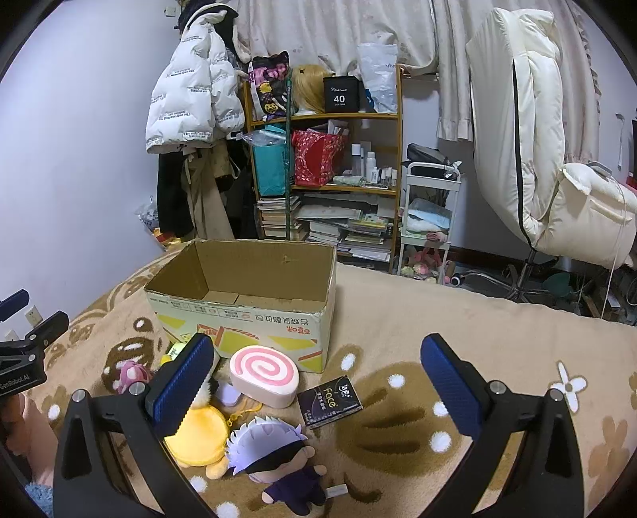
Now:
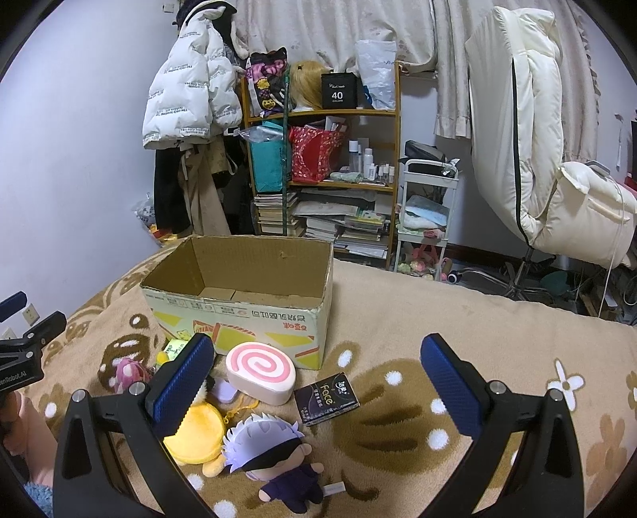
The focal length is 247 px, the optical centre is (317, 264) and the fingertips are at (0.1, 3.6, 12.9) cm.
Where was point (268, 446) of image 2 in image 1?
[271, 449]
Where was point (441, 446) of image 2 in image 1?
[443, 448]
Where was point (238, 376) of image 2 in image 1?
[242, 379]
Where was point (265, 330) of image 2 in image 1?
[269, 334]
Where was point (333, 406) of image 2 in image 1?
[336, 409]
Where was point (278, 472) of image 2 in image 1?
[281, 475]
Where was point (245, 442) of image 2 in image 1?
[248, 444]
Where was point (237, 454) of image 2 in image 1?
[240, 456]
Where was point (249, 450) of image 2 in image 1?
[252, 452]
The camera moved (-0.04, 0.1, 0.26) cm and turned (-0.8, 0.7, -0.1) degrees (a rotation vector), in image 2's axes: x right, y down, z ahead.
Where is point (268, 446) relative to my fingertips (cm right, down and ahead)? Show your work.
Match in image 1: (271, 449)
Lens distortion: too large to triangulate
Estimated depth ≈ 17.8 cm
Right of the camera ≈ -4.5 cm
Down from the camera ≈ 16.8 cm
From the fingertips = (right, down, depth) - fingertips = (-4.5, 16.8, 17.8) - (0.1, 3.6, 12.9) = (-4.6, 13.2, 4.9) cm
Would closing now pinch that exact spot? no
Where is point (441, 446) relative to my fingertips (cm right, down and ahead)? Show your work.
Match in image 1: (443, 448)
Lens distortion: too large to triangulate
Estimated depth ≈ 19.0 cm
Right of the camera ≈ 13.7 cm
Down from the camera ≈ 20.0 cm
From the fingertips = (right, down, depth) - fingertips = (13.7, 20.0, 19.0) - (0.1, 3.6, 12.9) = (13.6, 16.4, 6.1) cm
Would closing now pinch that exact spot? no
